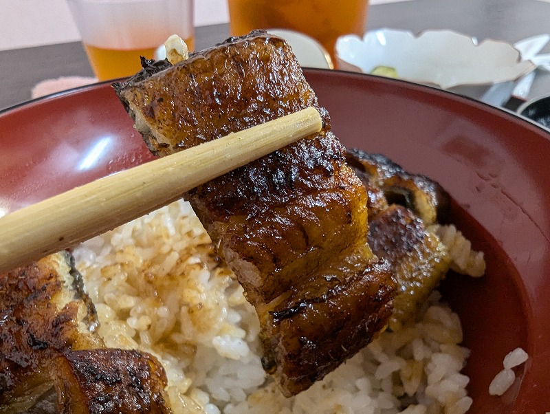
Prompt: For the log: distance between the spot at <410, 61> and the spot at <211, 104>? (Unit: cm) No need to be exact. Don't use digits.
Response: Twenty centimetres.

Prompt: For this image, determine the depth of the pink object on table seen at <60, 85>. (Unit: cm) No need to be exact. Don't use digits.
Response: Thirty-five centimetres.

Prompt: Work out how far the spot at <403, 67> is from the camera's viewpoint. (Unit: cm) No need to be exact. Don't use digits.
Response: Thirty-six centimetres.

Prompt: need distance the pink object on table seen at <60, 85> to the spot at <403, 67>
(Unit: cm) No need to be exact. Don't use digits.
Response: Nineteen centimetres.

